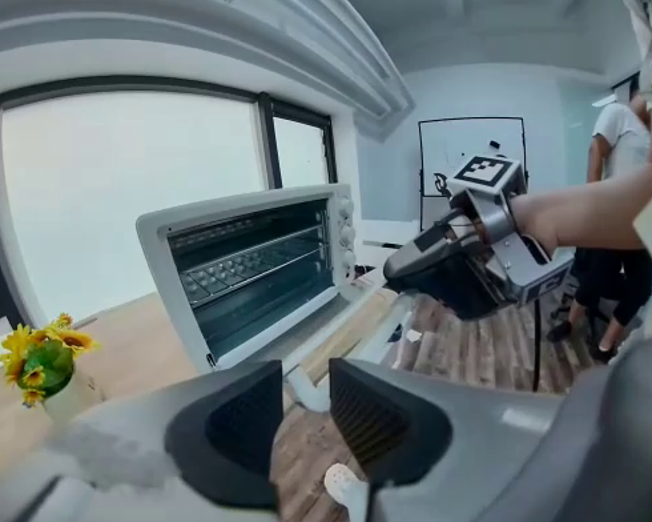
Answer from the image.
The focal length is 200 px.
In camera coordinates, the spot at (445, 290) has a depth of 22.1 cm.
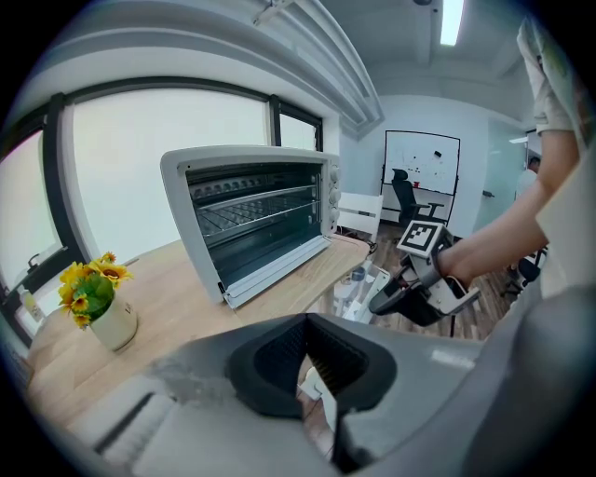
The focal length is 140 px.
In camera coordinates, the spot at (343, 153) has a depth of 182.2 cm.
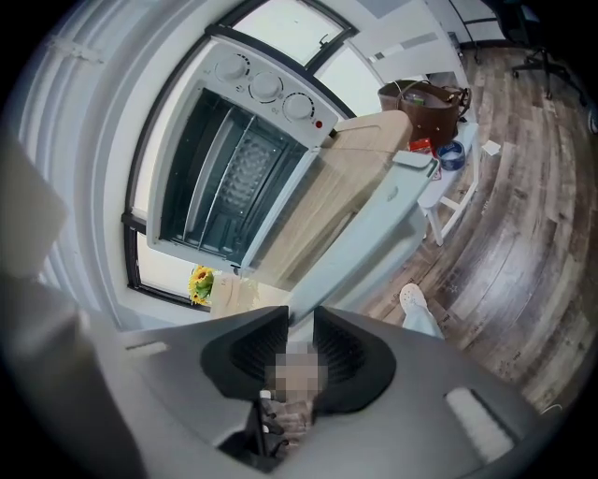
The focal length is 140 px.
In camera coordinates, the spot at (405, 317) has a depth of 56.6 cm.
